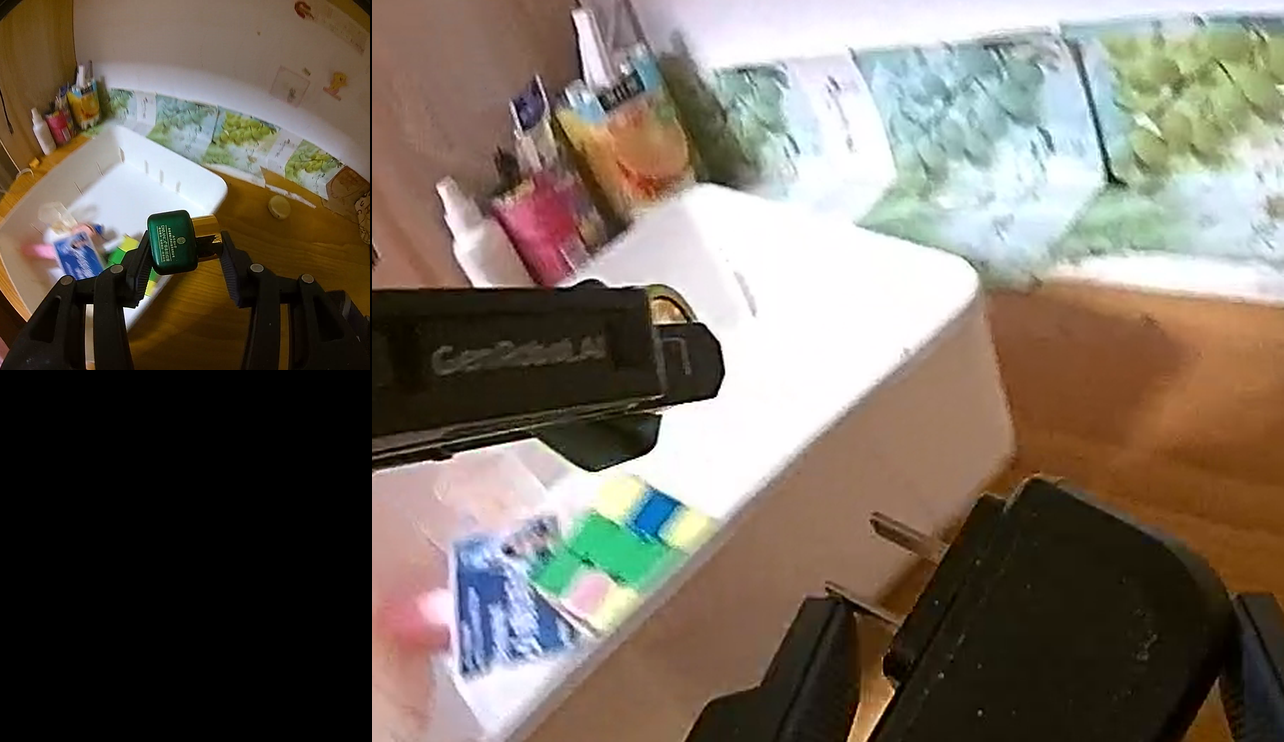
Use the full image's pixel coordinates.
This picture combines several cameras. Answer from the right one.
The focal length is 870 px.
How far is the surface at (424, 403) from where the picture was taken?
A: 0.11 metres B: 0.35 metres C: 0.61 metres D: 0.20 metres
A
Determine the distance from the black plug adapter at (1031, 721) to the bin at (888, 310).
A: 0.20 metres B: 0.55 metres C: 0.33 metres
C
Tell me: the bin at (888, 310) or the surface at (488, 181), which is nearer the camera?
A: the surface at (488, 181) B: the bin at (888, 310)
B
